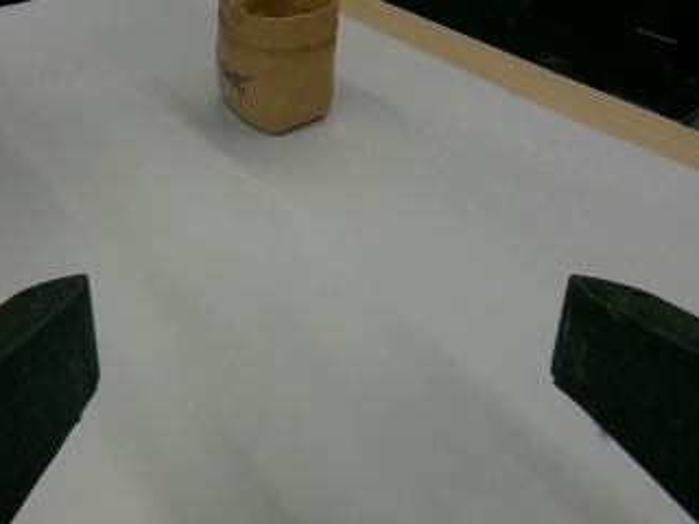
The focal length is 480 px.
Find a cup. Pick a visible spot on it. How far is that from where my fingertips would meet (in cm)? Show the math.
Where the fingertips would meet: at (320, 289), depth: about 11.2 cm
Cup: at (278, 57), depth: about 27.9 cm
Forward = object depth - fingertip depth = 27.9 - 11.2 = 16.7 cm
Right of the fingertips: about -1.2 cm
Down from the fingertips: about -12.7 cm
Distance = sqrt(forward^2 + right^2 + down^2) = sqrt(16.7^2 + (-1.2)^2 + (-12.7)^2) = 21.0 cm
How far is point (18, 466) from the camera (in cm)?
6.7
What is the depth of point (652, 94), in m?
1.457
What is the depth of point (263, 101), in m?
0.299
